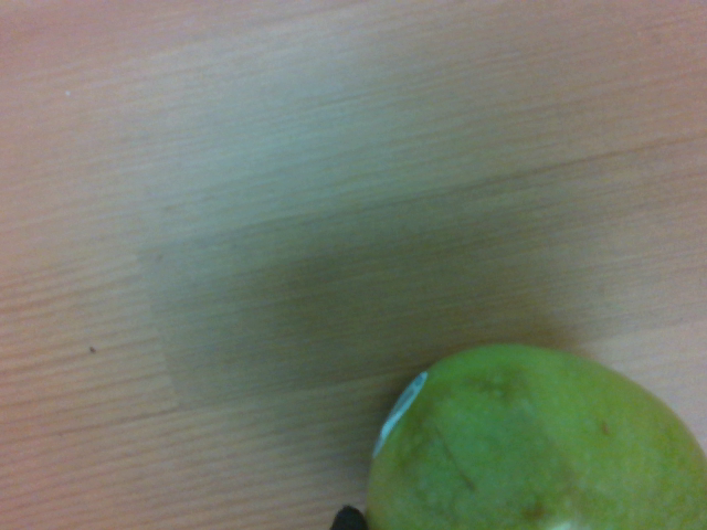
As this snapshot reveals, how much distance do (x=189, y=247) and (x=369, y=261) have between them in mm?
38

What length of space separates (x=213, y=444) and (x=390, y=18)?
0.10 metres

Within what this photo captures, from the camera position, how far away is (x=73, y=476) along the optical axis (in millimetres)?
153

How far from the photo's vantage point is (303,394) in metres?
0.15

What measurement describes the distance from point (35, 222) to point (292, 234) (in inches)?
2.09

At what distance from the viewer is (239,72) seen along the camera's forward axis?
0.13 m

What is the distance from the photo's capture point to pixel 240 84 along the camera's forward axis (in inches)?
5.29

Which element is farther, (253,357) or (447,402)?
(253,357)

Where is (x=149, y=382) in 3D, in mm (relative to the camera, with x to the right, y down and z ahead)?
(-45, 27, 148)

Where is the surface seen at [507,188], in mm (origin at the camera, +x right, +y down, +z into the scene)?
(32, -15, 139)

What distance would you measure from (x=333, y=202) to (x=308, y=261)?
1.4 centimetres

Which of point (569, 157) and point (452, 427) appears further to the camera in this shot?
point (569, 157)

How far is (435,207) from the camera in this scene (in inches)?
5.50

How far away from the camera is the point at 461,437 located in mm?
103

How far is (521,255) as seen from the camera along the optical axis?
0.465 ft

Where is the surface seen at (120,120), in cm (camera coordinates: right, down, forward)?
(-4.7, -2.8, 13.6)

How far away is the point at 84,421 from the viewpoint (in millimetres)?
150

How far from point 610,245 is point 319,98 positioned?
0.07 m

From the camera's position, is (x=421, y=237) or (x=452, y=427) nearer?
(x=452, y=427)

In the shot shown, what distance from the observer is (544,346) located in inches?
5.72

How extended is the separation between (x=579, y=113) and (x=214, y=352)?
0.09 m
